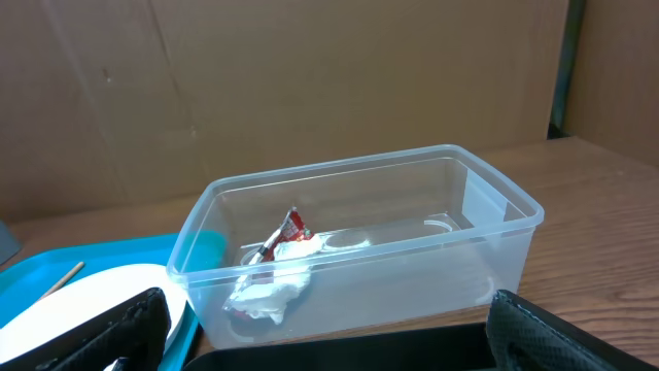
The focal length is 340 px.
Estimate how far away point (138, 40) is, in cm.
50.6
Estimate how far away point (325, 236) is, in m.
0.444
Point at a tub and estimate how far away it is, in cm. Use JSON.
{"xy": [413, 227], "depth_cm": 43.9}
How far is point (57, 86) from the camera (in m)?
0.522
